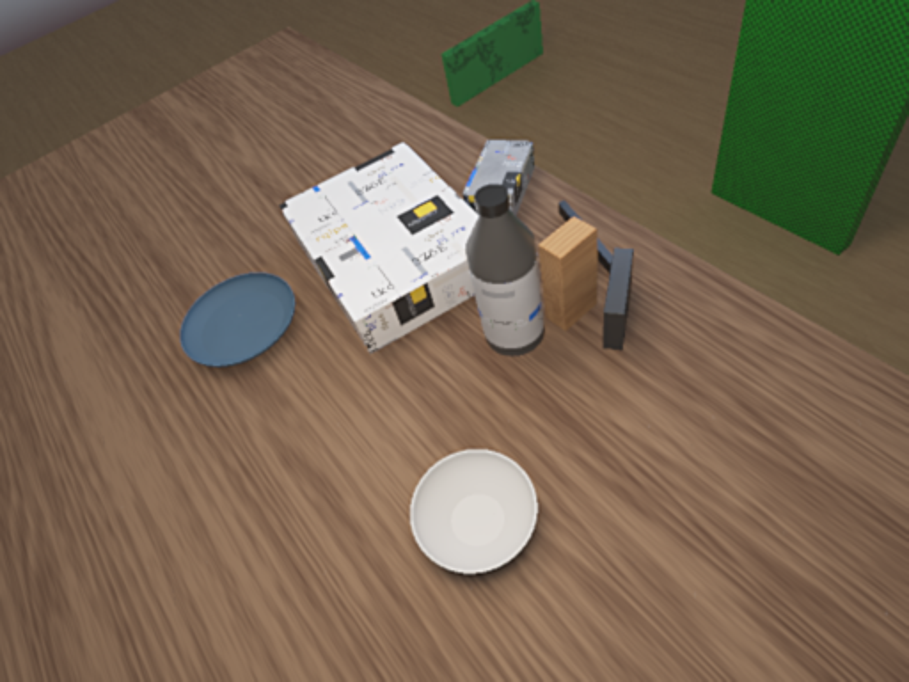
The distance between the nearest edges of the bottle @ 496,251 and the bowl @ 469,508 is 0.128m.
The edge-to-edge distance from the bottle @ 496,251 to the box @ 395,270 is 0.042m.
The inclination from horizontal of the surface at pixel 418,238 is 0°.
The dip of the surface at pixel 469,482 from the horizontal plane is 34°.
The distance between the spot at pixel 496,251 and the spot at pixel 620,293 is 0.144m.
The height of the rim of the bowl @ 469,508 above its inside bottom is 0.028m.
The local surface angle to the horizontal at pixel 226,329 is 0°.
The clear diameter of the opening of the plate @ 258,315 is 0.142m.
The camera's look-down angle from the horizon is 51°.
